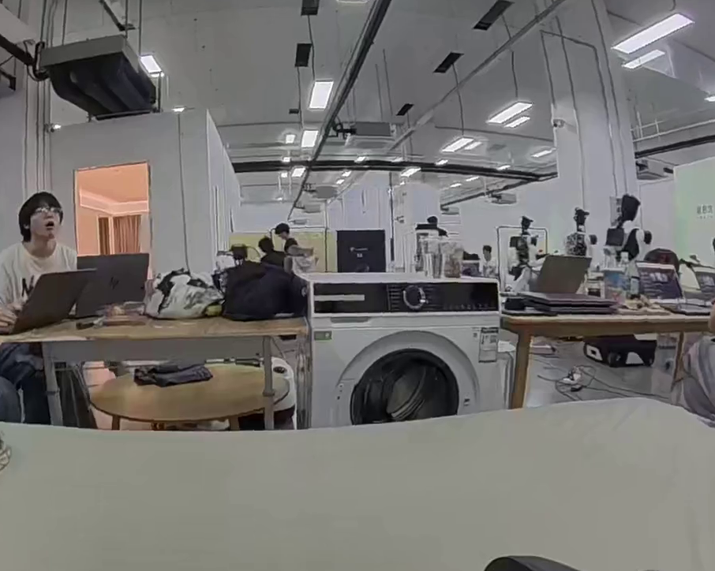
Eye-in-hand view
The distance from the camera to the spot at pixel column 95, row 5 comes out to 4.76 m.
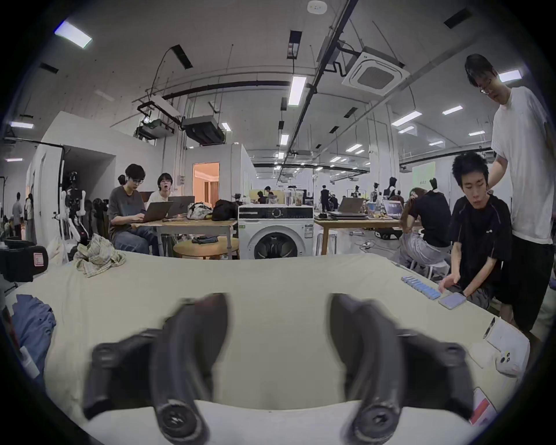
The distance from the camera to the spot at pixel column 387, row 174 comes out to 5.13 m.
